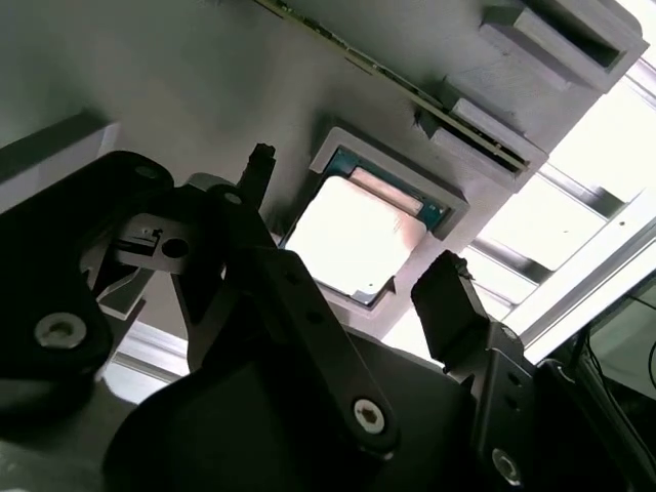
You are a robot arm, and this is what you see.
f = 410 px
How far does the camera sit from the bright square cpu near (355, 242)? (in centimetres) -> 15.3 centimeters
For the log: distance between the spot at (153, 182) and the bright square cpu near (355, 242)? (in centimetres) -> 7.8 centimeters
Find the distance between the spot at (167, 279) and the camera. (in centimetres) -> 18.6 centimeters
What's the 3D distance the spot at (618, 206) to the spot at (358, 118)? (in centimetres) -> 11.5 centimeters
